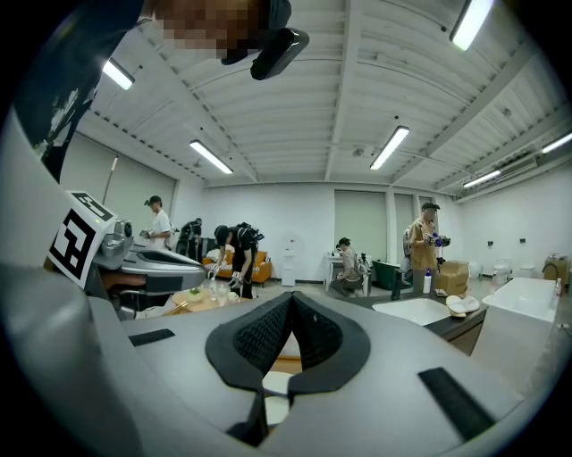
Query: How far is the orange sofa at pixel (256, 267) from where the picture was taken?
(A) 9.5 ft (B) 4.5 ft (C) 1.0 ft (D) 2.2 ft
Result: A
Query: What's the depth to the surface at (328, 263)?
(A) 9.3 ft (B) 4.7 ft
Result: A
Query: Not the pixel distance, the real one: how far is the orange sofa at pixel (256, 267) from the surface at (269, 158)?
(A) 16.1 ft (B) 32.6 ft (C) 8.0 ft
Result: C
